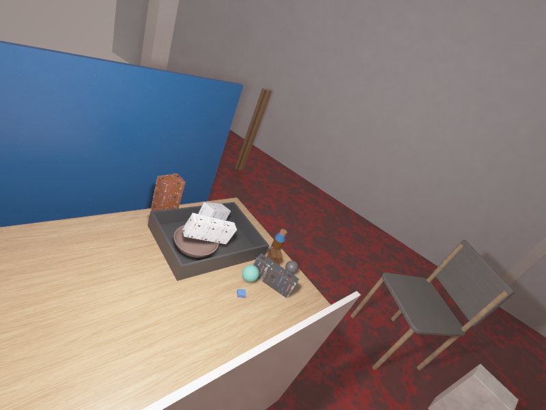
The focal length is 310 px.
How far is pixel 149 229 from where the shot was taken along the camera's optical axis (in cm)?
126.3

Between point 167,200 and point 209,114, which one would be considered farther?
point 209,114

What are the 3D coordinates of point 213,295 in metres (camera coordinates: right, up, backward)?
(-0.210, -0.322, -1.122)

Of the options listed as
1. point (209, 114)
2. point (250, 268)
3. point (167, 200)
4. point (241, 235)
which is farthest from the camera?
point (209, 114)

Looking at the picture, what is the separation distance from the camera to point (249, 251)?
4.180ft

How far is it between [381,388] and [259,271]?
4.321 ft

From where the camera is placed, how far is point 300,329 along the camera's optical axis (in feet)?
3.179

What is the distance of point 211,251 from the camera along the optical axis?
1257 millimetres

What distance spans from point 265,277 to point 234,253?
0.157m

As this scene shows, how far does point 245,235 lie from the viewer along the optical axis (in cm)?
144.8

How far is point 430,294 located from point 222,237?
62.43 inches

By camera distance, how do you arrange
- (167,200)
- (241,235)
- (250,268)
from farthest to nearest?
(241,235)
(167,200)
(250,268)

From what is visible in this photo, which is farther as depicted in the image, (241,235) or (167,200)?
(241,235)

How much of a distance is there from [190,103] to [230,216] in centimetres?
55.5

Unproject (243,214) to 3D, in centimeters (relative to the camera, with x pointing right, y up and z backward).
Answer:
(-13.6, -4.5, -144.6)

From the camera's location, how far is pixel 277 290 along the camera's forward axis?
1.241 m

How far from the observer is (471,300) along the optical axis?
1919 mm

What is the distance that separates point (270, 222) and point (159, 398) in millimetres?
2152

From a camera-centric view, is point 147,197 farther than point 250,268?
Yes

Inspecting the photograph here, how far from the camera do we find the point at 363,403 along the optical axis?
5.939 ft

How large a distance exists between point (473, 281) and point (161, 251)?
1.829 m

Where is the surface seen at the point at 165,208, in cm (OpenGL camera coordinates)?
(-45.1, -1.6, -132.1)

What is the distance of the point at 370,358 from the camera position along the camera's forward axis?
2.087 m
